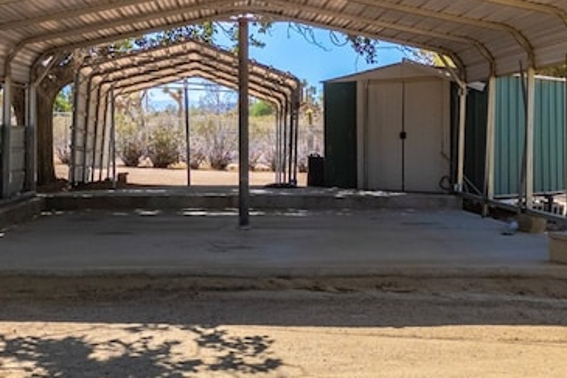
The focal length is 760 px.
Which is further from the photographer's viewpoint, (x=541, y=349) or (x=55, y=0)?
(x=55, y=0)

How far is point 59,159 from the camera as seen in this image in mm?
26044

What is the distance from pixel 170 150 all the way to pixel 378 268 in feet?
62.7

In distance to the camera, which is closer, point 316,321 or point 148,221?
point 316,321

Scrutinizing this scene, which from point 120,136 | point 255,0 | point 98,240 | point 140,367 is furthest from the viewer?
point 120,136

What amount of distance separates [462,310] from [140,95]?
19.6 meters

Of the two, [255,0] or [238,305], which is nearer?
[238,305]

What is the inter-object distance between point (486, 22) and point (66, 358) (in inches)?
291

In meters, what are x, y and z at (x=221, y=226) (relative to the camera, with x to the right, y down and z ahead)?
(-0.90, 0.54, 11.03)

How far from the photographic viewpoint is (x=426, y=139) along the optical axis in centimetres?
1510

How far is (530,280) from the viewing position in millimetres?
7704

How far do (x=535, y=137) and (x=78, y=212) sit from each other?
848 centimetres

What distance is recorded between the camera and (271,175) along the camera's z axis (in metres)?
24.4

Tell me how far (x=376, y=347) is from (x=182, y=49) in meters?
9.59

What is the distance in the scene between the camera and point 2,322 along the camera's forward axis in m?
5.99

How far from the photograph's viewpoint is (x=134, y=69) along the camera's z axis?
52.6 ft

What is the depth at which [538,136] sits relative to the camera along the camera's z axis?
586 inches

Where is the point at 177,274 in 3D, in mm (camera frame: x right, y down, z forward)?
(-1030, 831, 7428)

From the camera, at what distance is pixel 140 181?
1957 cm

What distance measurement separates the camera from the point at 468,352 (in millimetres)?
5562

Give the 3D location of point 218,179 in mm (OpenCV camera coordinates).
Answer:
(-1776, -254, 20690)

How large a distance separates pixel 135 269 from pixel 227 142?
64.1 feet

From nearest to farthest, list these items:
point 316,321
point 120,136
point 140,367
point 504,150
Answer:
point 140,367, point 316,321, point 504,150, point 120,136
